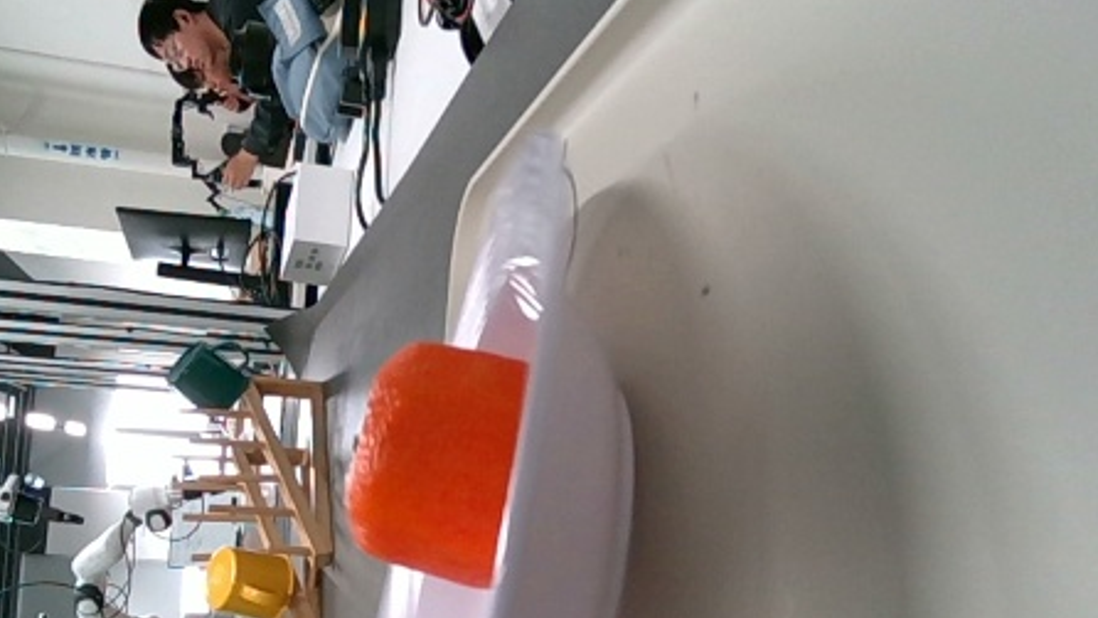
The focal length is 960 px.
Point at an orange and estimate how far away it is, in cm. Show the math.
Position in the image: (436, 456)
Edge pixels: (413, 569), (453, 349)
Span in the image = √((453 − 413)² + (569 − 349)²) = 224 px
Real span ≈ 5.5 cm
Depth = focal length × real span / span in the image = 960 × 5.5 / 224 = 23.6 cm
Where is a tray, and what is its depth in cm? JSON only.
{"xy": [976, 294], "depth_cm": 12.7}
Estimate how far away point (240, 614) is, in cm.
95.1
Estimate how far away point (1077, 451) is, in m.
0.109
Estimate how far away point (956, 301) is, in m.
0.131
